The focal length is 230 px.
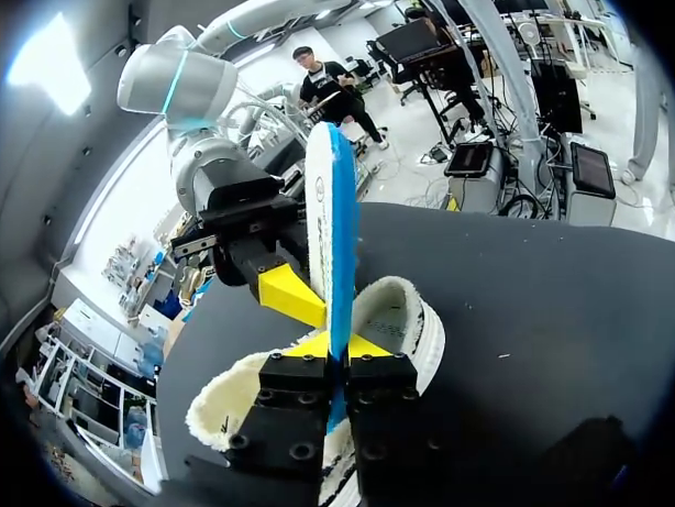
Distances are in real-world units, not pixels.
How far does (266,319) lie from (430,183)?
150.7 cm

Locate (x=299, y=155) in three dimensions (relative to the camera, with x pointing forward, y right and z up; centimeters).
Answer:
(127.2, -22.4, 57.5)

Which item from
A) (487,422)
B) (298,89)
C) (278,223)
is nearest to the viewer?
(487,422)

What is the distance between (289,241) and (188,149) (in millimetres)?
178

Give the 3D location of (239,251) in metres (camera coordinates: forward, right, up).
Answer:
(0.147, -0.066, 0.001)

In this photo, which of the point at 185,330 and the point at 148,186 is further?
the point at 148,186

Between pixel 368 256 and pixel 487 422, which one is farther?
pixel 368 256

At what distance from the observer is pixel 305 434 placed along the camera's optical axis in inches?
1.99

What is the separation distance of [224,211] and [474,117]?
206.6 centimetres

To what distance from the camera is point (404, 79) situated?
257.4 centimetres

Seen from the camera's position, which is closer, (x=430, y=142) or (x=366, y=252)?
(x=366, y=252)

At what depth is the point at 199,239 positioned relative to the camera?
14.7 cm

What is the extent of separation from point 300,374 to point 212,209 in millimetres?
146

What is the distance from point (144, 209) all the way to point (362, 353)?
4.79 m

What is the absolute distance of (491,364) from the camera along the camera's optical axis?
124 mm

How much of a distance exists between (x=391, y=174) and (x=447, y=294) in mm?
1837

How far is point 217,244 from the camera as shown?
15.7 cm

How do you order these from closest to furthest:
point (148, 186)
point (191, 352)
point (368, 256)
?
point (368, 256)
point (191, 352)
point (148, 186)

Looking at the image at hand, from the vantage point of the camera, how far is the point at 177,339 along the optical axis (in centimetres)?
52.5

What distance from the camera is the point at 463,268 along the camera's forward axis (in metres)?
0.18

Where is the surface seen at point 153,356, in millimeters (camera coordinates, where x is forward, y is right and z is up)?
(2388, -2743, -1552)

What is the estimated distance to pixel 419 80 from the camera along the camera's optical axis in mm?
1232

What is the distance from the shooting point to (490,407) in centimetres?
10.5
